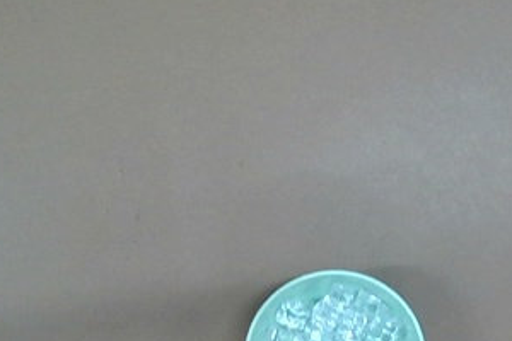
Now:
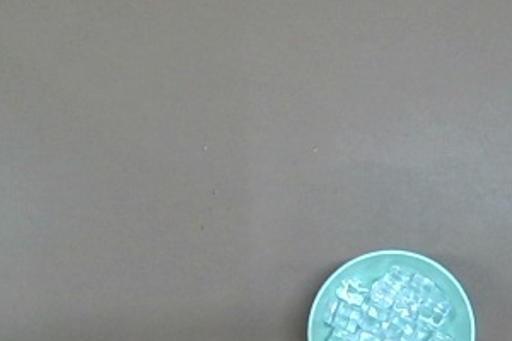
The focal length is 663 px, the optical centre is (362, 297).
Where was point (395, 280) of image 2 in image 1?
[337, 300]
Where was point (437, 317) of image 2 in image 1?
[386, 337]
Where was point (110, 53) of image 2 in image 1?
[7, 76]
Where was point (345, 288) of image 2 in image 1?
[284, 313]
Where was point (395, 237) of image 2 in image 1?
[336, 252]
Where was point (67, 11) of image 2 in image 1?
out of view
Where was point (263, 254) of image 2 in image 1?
[195, 281]
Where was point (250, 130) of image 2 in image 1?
[168, 148]
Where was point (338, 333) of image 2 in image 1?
out of view
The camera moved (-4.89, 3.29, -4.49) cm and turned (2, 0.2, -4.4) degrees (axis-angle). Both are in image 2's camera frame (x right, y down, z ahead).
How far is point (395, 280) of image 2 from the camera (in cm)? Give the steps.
In image 1: (337, 300)
Lens distortion: small
Corrected for the turn = (337, 300) rotated by (-2, -0.2, 4.4) degrees = (334, 321)
Parallax in x = 334 - 395 = -61 px
Pixels from centre = 334 - 362 = -28 px
Depth = (focal length * move right - pixels from centre * move ahead) / parallax = (663 * (-4.89) - (-28) * (-4.49)) / (-61) = (-3242.07 - 125.72) / (-61) = -3367.79 / (-61) = 55.2 cm
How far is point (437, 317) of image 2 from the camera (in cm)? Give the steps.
In image 1: (386, 337)
Lens distortion: small
Corrected for the turn = (386, 337) rotated by (-2, -0.2, 4.4) degrees = (380, 362)
Parallax in x = 380 - 437 = -57 px
Pixels from centre = 380 - 362 = 18 px
Depth = (focal length * move right - pixels from centre * move ahead) / parallax = (663 * (-4.89) - 18 * (-4.49)) / (-57) = (-3242.07 - (-80.82)) / (-57) = -3161.25 / (-57) = 55.5 cm
